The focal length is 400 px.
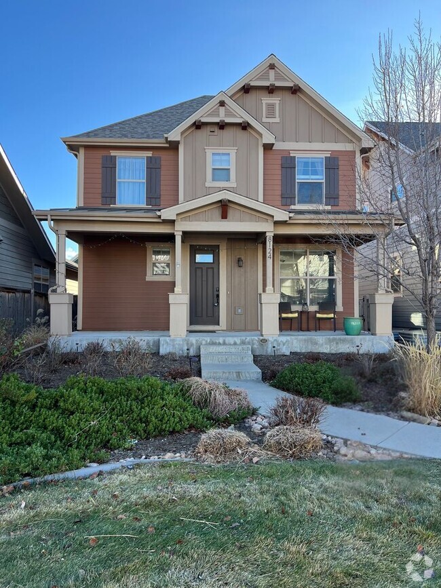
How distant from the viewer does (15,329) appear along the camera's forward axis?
11930 mm

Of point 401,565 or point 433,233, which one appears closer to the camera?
point 401,565

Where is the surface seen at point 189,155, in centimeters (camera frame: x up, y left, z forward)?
(386, 86, 1102)

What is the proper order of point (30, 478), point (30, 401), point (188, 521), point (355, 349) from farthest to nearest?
point (355, 349) → point (30, 401) → point (30, 478) → point (188, 521)

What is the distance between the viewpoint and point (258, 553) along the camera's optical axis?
2211 mm

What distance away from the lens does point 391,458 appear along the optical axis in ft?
12.0

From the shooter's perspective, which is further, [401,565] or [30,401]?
[30,401]

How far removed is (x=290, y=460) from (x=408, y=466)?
1027 mm

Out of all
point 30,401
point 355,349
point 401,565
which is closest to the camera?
point 401,565

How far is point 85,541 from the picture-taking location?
234 cm

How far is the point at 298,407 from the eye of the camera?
4.41m

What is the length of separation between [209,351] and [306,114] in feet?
24.7

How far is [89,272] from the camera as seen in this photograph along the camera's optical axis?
11.1 m

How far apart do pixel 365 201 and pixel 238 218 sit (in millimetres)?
3116

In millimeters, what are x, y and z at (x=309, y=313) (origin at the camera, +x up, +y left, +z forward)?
(-565, -2561, 11344)

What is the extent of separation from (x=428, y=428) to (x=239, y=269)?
24.9ft

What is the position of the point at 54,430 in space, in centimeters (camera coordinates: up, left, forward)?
(-147, 178, 424)

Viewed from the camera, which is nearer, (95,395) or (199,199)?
(95,395)

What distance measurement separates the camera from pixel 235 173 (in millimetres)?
11062

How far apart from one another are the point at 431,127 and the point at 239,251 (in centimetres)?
582

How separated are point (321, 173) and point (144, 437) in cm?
937

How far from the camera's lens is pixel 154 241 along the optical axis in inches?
440

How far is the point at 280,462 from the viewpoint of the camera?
11.9ft
